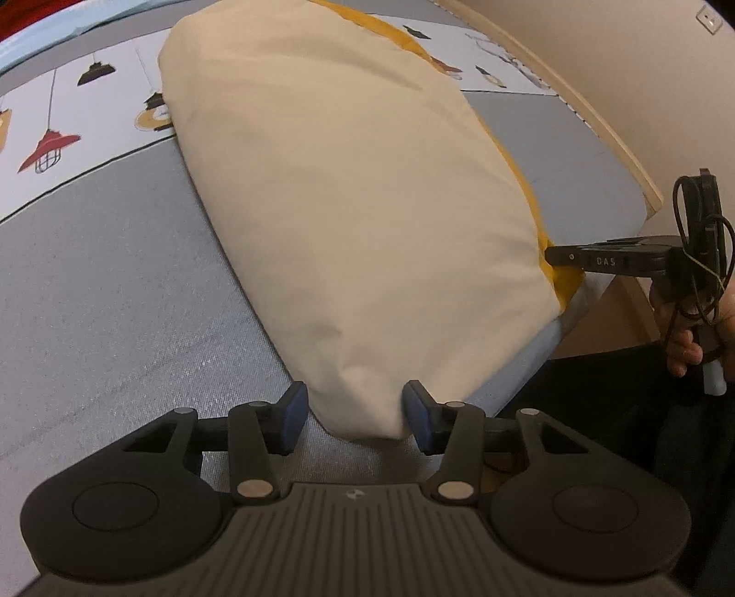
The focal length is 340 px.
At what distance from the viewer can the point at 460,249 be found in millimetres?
195

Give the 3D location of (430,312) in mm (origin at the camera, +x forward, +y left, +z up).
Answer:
(181, -39, -2)

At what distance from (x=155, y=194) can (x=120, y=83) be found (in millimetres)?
207

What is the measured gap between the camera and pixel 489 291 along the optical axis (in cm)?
20.1

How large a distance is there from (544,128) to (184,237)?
2.043ft

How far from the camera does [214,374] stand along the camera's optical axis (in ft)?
0.571

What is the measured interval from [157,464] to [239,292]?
145mm

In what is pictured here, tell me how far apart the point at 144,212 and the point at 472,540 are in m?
0.248

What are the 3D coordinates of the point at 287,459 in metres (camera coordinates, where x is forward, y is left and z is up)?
(0.172, 0.039, -0.083)

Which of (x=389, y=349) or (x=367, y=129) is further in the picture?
(x=367, y=129)

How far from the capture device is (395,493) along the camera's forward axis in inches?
2.38

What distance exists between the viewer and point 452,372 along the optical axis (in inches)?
7.15

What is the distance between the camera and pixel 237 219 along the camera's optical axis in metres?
0.180

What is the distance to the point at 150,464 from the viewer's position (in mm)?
60

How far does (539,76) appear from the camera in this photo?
687 mm

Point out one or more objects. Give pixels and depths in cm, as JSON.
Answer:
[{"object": "grey bed", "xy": [114, 298], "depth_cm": 16.9}]

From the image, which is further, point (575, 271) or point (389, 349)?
point (575, 271)

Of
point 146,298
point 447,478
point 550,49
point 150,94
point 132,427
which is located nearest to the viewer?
point 447,478
